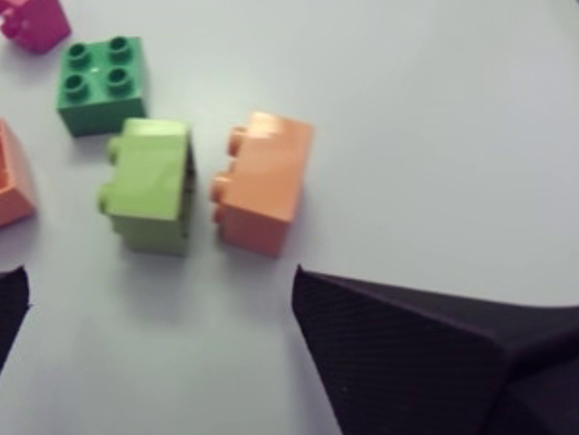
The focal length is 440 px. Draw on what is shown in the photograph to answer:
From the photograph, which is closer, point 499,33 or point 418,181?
point 418,181

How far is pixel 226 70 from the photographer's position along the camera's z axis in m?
0.169

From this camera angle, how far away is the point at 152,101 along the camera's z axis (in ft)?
0.523

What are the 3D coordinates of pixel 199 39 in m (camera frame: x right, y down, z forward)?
(-0.037, -0.077, 0.174)

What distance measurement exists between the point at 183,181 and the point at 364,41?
11.4 cm

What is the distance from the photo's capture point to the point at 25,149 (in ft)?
0.474

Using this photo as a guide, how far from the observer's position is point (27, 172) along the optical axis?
0.137 m

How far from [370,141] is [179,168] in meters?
0.079

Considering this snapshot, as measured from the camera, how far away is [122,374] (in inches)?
4.73

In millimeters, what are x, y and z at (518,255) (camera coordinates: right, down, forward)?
(90, 16, 152)

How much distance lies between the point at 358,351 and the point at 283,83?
0.379 feet

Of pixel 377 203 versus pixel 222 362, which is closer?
pixel 222 362

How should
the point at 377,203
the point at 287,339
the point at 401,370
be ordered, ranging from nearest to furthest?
the point at 401,370 < the point at 287,339 < the point at 377,203

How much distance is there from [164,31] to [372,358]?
159mm

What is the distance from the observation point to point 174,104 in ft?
0.522

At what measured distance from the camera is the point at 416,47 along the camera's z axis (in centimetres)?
18.7

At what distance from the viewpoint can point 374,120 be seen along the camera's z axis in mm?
167

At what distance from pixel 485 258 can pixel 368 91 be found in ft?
0.264

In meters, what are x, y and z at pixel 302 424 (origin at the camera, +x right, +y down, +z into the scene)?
(0.008, 0.062, 0.122)

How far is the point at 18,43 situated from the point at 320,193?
0.494ft

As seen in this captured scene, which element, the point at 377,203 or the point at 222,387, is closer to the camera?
the point at 222,387

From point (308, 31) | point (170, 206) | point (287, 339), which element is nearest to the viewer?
point (170, 206)

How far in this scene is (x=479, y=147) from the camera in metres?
0.169
